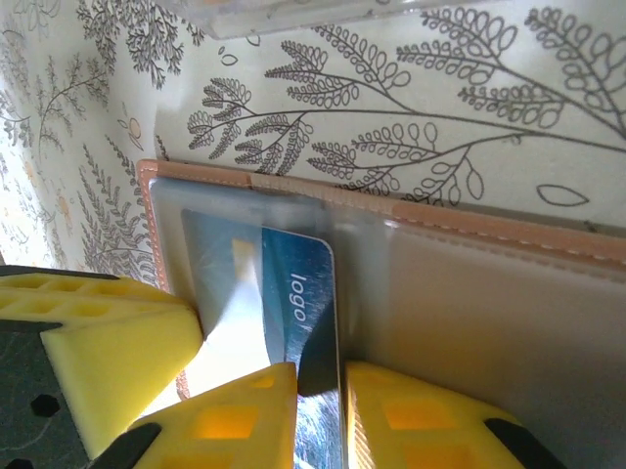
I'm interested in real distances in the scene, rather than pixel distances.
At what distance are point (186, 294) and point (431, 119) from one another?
0.101 metres

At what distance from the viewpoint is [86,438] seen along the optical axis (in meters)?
0.093

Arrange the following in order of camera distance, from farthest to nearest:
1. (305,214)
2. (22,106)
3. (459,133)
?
(22,106) → (305,214) → (459,133)

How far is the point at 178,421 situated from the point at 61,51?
169 millimetres

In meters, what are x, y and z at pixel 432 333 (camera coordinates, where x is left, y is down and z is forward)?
(-0.023, 0.020, 0.076)

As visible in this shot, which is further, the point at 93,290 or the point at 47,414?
the point at 93,290

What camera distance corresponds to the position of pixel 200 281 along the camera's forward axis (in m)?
0.122

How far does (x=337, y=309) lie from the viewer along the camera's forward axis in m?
0.090

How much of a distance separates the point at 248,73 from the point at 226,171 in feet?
0.091

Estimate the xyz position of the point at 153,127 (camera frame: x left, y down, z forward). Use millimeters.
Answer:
(55, -36, 128)

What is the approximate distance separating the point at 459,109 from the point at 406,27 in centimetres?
1.6

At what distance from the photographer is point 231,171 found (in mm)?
106

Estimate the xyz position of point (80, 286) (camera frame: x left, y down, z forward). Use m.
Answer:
(0.075, 0.017, 0.121)

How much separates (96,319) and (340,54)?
0.087m

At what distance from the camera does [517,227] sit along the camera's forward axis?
0.061 metres

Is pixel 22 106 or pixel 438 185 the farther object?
pixel 22 106

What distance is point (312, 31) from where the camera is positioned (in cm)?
7.5

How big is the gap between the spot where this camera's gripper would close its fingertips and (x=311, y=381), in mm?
7

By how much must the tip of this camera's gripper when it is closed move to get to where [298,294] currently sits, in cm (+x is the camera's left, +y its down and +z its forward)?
(0.5, -2.1, 0.0)

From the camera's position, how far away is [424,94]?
6.4 cm

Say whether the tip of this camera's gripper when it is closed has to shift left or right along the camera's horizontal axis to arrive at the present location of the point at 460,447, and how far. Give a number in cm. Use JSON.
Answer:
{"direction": "right", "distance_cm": 2.1}

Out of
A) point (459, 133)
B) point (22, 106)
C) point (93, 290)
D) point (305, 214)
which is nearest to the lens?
point (459, 133)

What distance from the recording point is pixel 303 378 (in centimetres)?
10.0

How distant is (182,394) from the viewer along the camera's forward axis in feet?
0.534

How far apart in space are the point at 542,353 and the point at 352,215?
0.042 m

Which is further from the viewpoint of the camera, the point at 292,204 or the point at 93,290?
the point at 93,290

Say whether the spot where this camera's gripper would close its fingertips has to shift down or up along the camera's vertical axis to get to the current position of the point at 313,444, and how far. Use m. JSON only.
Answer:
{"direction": "down", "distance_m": 0.023}
